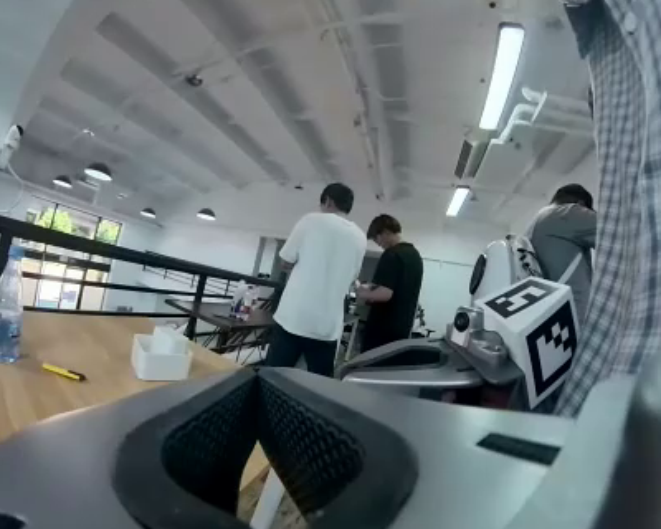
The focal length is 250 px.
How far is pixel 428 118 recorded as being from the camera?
10.041 feet

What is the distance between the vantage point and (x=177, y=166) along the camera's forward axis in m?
5.025

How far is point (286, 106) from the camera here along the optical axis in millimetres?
3271

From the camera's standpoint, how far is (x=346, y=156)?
4.518 metres

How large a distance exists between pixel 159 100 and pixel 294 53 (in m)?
2.634

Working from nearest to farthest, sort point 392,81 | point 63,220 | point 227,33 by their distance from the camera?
point 227,33, point 392,81, point 63,220

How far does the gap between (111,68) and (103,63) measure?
6.16 inches

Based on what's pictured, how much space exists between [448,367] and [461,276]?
18.791ft

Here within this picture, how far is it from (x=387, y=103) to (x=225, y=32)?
2129mm

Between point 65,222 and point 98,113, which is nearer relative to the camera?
point 98,113

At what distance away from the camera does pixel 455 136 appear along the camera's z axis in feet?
10.841

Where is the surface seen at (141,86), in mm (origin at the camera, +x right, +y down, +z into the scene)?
(-2896, -2960, 2685)

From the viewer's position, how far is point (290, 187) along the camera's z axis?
230.37 inches

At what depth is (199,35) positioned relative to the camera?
6.536ft

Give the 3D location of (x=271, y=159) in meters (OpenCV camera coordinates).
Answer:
(-1.222, -2.346, 5.141)

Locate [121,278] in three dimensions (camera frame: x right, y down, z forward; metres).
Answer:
(-5.988, 0.517, 5.590)

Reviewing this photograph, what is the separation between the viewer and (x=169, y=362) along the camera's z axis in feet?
1.517

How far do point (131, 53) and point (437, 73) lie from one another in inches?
149.50

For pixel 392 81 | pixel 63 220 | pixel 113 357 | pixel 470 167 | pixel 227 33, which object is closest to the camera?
pixel 113 357

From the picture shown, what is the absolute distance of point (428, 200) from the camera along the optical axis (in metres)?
5.720

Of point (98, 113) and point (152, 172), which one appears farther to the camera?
point (152, 172)

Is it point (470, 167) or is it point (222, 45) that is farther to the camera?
point (470, 167)

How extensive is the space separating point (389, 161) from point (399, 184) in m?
1.052
